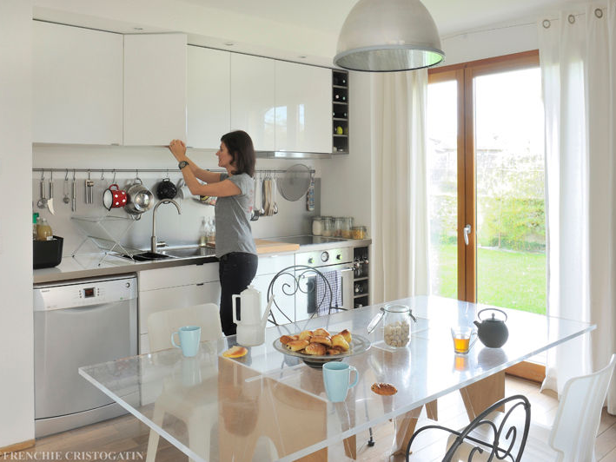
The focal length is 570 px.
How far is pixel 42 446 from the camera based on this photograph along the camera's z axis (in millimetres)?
2877

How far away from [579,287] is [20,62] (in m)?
3.38

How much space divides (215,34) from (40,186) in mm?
1436

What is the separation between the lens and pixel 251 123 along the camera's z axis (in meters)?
4.08

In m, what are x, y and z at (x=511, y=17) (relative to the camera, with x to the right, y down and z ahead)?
(1.36, -1.43, 3.88)

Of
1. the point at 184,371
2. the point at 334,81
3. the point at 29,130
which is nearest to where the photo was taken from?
the point at 184,371

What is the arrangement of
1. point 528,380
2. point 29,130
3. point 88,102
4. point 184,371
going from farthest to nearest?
point 528,380 → point 88,102 → point 29,130 → point 184,371

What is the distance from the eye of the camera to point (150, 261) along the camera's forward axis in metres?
3.30

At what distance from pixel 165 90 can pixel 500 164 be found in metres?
2.34

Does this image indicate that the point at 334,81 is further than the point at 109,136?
Yes

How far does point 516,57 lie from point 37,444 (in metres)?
3.74

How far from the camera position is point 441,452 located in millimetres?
2875

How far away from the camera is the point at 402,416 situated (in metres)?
2.57

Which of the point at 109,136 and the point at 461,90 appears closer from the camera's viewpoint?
the point at 109,136

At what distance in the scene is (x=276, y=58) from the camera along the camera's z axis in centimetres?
422

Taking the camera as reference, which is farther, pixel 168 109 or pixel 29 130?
pixel 168 109

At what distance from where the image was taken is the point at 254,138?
13.5 ft

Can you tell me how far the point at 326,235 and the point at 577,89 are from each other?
2.12 metres

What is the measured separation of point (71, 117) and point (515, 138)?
289 cm

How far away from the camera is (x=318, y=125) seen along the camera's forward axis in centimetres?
449

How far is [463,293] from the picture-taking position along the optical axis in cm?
431

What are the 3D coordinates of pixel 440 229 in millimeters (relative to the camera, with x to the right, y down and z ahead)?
(1012, -10, 4398)

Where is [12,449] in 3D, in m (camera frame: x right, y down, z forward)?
(-1.47, 1.09, 2.81)
